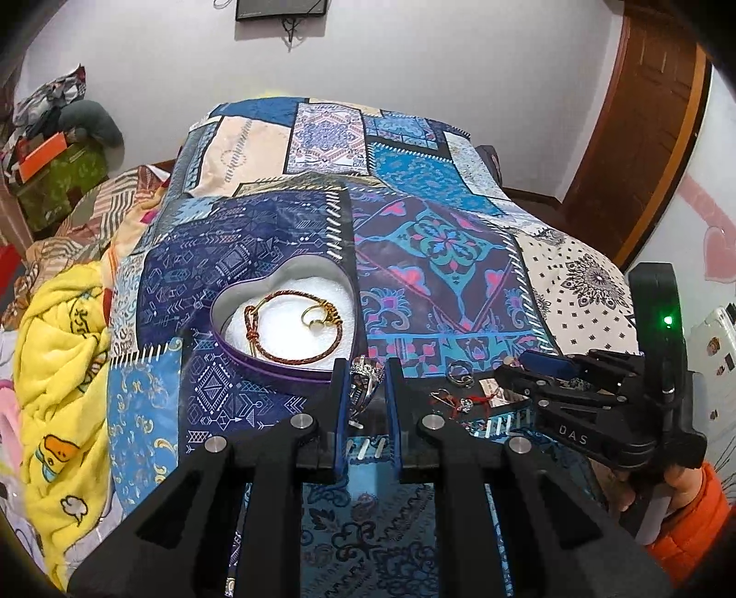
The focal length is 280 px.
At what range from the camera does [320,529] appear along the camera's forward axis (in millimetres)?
111

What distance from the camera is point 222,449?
0.206 ft

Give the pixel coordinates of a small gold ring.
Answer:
[315,321]

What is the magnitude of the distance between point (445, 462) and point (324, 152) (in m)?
0.602

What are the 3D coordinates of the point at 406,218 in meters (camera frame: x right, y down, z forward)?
(0.039, -0.082, 0.288)

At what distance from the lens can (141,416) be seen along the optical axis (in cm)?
14.4

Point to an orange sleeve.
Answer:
(690, 515)

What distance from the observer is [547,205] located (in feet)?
6.111

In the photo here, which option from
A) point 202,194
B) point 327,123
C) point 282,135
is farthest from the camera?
point 327,123

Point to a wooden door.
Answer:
(644, 115)

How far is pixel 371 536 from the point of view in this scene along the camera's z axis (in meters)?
0.112

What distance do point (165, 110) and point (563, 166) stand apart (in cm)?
263.1

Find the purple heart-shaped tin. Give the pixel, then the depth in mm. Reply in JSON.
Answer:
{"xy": [239, 295], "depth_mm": 181}

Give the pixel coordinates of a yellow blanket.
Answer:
[60,368]

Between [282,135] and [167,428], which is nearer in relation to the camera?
[167,428]

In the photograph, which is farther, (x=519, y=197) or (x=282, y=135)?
(x=519, y=197)

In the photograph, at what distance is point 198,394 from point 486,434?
20.4cm

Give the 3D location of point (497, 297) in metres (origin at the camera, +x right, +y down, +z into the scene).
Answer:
(0.128, 0.001, 0.263)

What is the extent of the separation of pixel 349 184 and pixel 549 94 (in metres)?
1.842

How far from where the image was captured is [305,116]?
23.14 inches

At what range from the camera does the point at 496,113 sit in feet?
4.262

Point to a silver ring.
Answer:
(367, 375)

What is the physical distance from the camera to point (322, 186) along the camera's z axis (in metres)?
0.317
